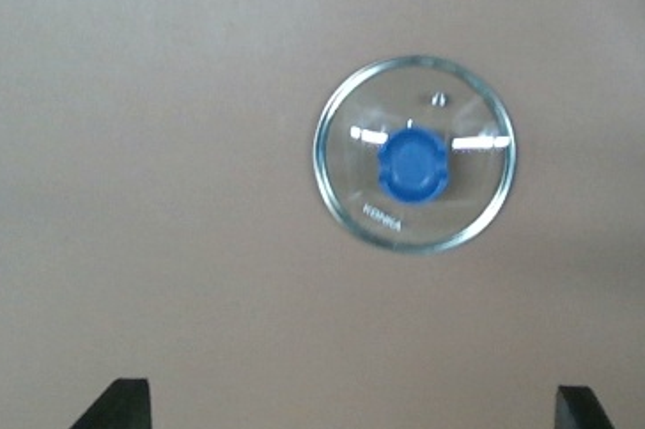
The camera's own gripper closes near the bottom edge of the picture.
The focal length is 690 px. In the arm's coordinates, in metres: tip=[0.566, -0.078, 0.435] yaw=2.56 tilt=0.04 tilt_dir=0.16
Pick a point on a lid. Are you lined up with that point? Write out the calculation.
Lid: at (413, 156)
Spot straight below the gripper: (397, 190)
Error right in the picture ≈ 0.013 m
Error up in the picture ≈ 0.026 m
Picture right, in the arm's axes = (cos(yaw), sin(yaw)) = (cos(2.56), sin(2.56)) = (-0.836, 0.549)
Picture up, in the arm's axes = (-sin(yaw), cos(yaw)) = (-0.549, -0.836)
Move = error right × picture right + error up × picture up = 0.013 × (-0.836, 0.549) + 0.026 × (-0.549, -0.836) = (-0.025, -0.015) m
Target = tip + move = (0.566, -0.078) + (-0.025, -0.015) = (0.541, -0.093) m
Distance to move = √((-0.025)² + (-0.015)²) = 0.029 m
Lined up (within 0.02 m)? 0.029 ≥ 0.02, so no
